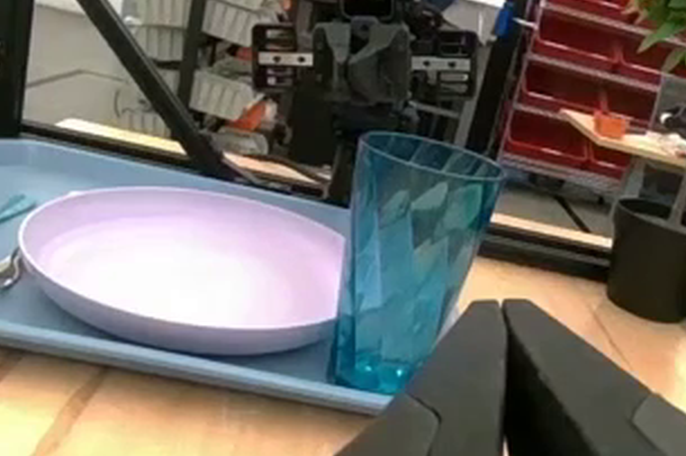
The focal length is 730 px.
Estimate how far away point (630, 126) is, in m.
2.876
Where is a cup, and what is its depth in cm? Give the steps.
Pixel: (426, 185)
Opposite edges: (347, 255), (466, 275)
Apparent span = √((466 - 347)² + (275 - 255)²) = 121 px
Real span ≈ 7.1 cm
Distance from the camera = focal length · real span / apparent span = 730 · 7.1 / 121 = 42.8 cm
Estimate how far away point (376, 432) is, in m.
0.065
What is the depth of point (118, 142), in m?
0.773
